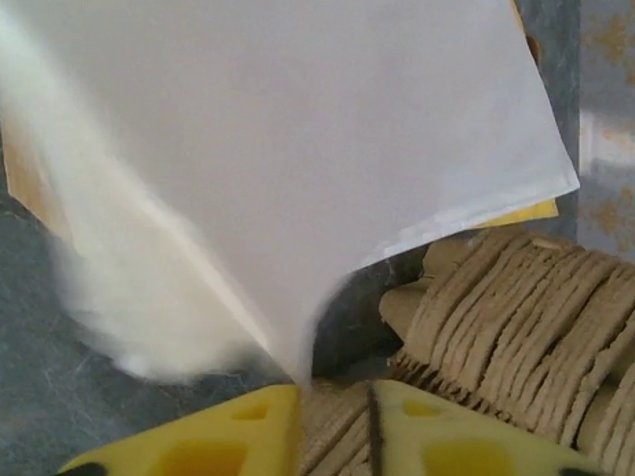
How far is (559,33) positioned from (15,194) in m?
0.338

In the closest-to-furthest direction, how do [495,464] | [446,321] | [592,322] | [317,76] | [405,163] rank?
1. [495,464]
2. [317,76]
3. [405,163]
4. [592,322]
5. [446,321]

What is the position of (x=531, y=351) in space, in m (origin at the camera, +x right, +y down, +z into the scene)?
(0.086, 0.046, 0.218)

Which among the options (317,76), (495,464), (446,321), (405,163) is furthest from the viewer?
(446,321)

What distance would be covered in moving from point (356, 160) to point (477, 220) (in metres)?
0.065

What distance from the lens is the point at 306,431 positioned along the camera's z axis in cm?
24.4

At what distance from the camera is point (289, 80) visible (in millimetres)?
159

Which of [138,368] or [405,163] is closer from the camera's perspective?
[405,163]

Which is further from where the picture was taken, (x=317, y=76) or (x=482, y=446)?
(x=317, y=76)

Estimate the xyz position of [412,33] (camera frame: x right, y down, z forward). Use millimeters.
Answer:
(34, -72, 186)

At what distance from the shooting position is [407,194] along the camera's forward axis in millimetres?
195

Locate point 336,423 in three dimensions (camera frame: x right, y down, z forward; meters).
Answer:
(0.008, 0.076, 0.227)

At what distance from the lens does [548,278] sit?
23.6cm

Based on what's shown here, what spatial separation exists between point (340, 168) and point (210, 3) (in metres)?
0.065

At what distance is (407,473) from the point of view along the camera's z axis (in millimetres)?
64

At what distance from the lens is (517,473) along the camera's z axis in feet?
0.209

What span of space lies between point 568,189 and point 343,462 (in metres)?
0.146

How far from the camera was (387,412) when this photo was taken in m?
0.079

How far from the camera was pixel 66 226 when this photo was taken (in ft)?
0.584

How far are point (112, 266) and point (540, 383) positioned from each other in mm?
166

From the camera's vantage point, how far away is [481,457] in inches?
2.82

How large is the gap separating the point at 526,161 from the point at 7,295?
19.7cm

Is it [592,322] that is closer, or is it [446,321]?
[592,322]
